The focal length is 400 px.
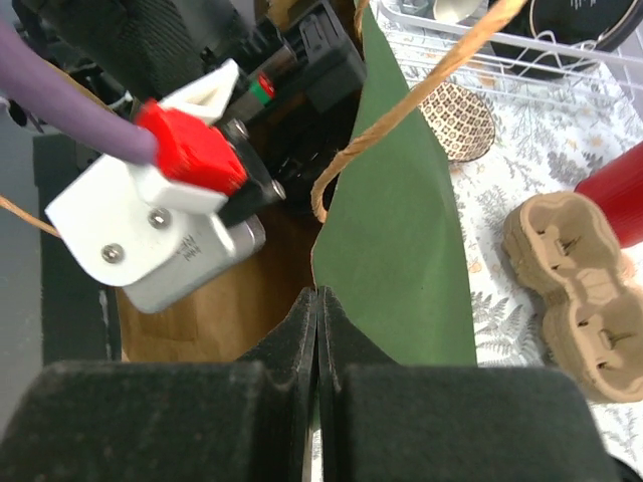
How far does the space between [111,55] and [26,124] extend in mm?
402

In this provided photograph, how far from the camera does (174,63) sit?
14.4 centimetres

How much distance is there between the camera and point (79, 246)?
0.355ft

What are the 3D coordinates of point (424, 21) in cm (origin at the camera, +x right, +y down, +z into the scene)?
(11.6, -25.3, 44.1)

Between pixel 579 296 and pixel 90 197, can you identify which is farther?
pixel 579 296

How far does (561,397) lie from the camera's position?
0.032 metres

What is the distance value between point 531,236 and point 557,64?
0.314m

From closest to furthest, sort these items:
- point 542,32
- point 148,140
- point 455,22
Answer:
point 148,140
point 542,32
point 455,22

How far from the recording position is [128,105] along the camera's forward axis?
40.9 centimetres

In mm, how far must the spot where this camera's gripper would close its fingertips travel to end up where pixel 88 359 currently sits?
314

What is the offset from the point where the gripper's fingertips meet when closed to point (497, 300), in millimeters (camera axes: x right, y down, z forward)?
(202, 44, 300)

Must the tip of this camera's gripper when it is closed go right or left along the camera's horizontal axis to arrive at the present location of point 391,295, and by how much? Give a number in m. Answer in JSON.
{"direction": "right", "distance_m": 0.033}

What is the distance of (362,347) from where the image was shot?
0.287 feet

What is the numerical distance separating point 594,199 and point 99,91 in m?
0.586

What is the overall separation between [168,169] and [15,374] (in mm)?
385

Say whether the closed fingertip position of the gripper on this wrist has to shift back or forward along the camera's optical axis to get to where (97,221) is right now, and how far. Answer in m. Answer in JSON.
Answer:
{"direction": "back", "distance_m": 0.043}

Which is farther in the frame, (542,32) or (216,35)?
(542,32)

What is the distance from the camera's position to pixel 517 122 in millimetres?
560

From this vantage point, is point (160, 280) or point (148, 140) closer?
point (148, 140)

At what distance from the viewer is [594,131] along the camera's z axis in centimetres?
57.8

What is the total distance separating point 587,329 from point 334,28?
427mm

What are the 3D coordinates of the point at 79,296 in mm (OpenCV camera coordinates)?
(-235, 50, 381)

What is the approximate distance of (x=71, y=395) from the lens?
0.032 m

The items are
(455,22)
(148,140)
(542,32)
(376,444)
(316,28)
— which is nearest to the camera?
(376,444)

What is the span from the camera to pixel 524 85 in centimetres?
58.9

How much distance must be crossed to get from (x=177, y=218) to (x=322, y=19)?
0.097 m

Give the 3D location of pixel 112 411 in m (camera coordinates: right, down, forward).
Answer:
(-0.017, 0.013, 0.031)
